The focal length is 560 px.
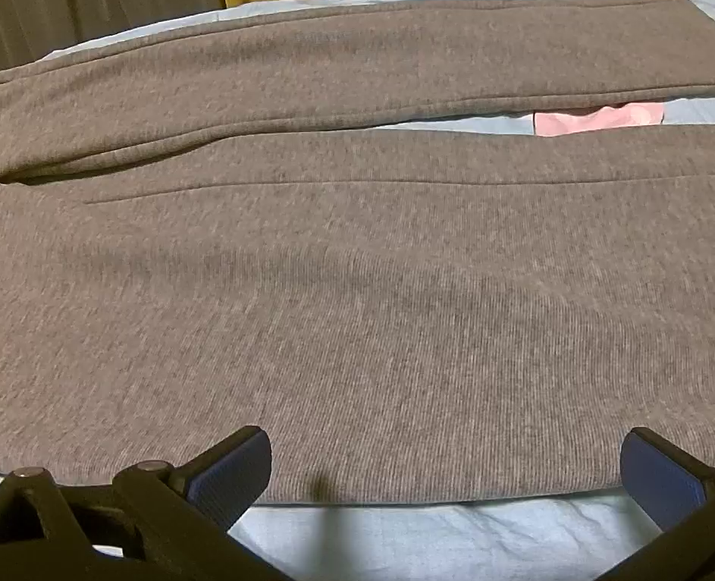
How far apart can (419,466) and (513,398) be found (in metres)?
0.044

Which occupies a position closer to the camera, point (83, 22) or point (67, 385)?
point (67, 385)

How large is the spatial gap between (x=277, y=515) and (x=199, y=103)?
0.263m

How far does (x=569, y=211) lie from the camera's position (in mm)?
262

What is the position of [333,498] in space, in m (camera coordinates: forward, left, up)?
(0.187, 0.010, -0.072)

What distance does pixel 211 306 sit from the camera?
0.256 m

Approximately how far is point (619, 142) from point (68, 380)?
31.8 cm

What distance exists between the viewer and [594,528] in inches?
6.61

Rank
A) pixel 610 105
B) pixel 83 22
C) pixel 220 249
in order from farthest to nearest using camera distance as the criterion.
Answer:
pixel 83 22 > pixel 610 105 > pixel 220 249

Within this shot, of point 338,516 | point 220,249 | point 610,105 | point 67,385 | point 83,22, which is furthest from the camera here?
point 83,22

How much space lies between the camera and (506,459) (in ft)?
0.606

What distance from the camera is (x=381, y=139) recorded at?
0.314 m

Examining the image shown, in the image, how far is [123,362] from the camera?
0.242m

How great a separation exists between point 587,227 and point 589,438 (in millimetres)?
114

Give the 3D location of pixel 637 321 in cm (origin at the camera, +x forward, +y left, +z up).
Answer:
(21.1, -11.4, -1.3)

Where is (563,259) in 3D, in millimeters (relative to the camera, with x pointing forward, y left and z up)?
(243, -93, 14)

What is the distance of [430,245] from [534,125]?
12.9 centimetres

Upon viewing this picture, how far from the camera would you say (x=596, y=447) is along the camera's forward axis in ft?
0.592

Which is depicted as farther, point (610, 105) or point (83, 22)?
point (83, 22)

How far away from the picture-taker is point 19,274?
292 mm

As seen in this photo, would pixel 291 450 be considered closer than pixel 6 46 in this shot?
Yes

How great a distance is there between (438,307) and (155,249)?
0.152 metres

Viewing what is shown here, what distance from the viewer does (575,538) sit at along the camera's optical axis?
167 mm
